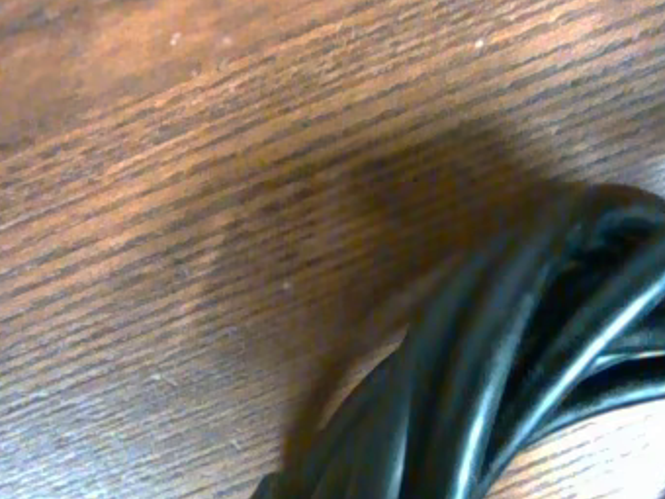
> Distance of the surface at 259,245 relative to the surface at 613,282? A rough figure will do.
2in.
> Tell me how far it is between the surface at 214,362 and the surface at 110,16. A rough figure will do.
2in.
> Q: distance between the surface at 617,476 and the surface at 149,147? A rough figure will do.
4in.
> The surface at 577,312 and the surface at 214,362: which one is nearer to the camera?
The surface at 577,312.
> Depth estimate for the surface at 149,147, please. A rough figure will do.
4in.
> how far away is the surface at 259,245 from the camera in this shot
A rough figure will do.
4in.
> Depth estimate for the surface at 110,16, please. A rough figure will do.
3in.
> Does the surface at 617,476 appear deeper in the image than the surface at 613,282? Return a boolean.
True
